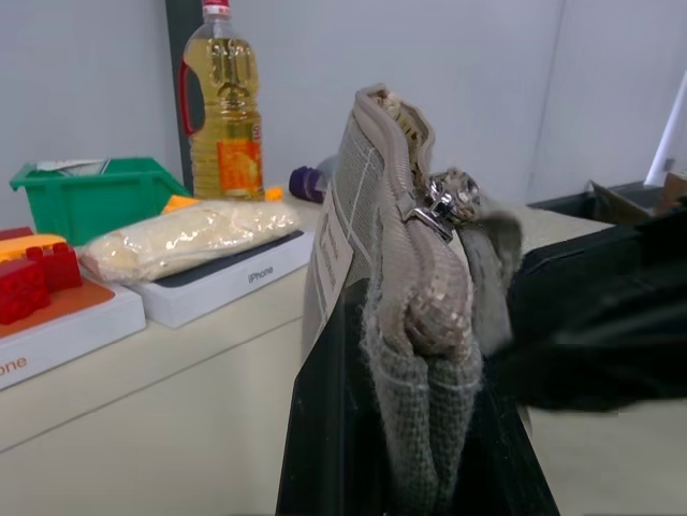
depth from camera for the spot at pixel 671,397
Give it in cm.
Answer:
7.4 cm.
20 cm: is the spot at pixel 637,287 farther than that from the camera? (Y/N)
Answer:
N.
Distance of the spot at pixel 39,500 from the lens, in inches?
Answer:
6.9 in.
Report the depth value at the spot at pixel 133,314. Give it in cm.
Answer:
29.5 cm.
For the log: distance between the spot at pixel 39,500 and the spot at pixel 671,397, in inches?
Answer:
8.8 in.
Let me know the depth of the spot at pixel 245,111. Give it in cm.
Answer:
53.6 cm.
